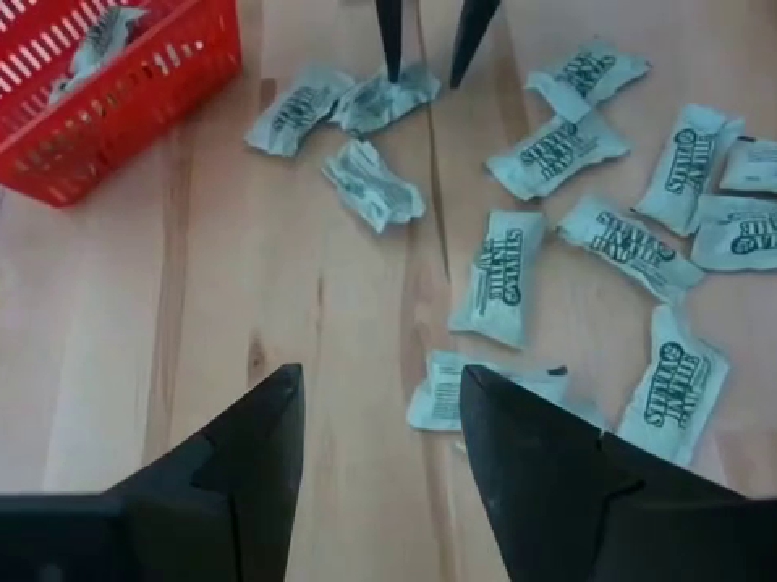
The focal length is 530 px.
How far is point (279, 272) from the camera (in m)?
0.236
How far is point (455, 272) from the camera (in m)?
0.223
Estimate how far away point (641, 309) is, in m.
0.205
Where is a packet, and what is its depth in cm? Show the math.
Location: (675, 396)
Opposite edges: (644, 374), (715, 402)
Size in pixels = sqrt((715 - 644)**2 + (402 - 374)**2) = 76 px
True size ~ 2.6 cm
Distance from the camera = focal length * true size / size in pixels = 530 * 2.6 / 76 = 18.1 cm
